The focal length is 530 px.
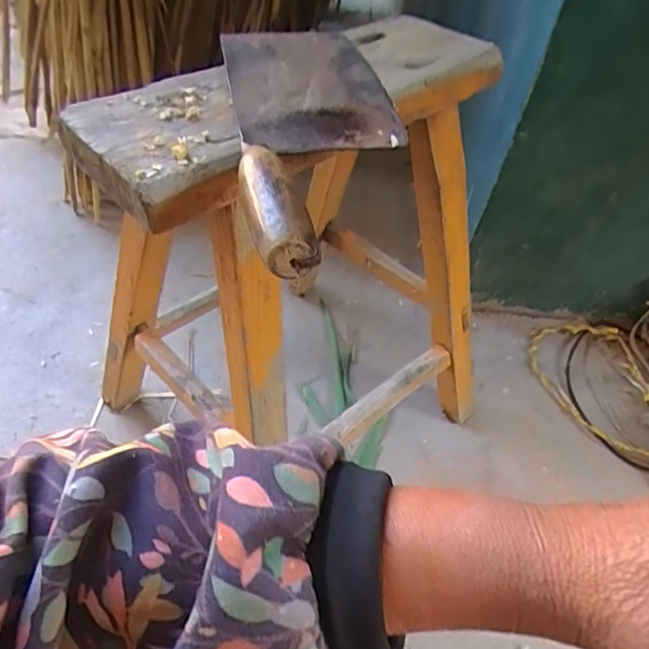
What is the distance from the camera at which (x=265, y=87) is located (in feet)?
1.177

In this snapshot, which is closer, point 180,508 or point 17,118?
point 180,508

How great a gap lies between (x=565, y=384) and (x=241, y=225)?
2.059ft

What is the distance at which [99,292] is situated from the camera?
0.880 meters

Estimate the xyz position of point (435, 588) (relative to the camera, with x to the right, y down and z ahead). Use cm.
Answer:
(3.7, 8.8, 17.7)

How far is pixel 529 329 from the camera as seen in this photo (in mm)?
849

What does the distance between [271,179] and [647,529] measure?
20.9cm

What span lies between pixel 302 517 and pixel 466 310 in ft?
1.493

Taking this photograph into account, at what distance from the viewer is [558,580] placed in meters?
0.167

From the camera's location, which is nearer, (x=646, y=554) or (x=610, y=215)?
(x=646, y=554)

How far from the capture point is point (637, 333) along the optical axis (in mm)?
838

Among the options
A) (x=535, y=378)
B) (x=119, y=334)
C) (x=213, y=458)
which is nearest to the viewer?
(x=213, y=458)

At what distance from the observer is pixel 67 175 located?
99.5cm

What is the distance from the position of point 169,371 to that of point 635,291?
0.694m

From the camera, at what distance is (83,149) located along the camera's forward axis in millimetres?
331

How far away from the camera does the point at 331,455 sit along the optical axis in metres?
0.205

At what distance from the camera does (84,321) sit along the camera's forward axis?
819 mm

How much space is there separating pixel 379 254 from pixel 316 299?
0.225m

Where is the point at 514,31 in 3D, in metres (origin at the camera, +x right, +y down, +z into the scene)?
(0.221, -0.341, 0.617)

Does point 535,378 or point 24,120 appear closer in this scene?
point 535,378

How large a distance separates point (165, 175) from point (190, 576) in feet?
0.696

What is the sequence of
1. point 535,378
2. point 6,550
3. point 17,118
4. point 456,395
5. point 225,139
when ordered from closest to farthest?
point 6,550 → point 225,139 → point 456,395 → point 535,378 → point 17,118

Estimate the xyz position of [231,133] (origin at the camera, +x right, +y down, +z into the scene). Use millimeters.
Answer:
(-58, -118, 327)
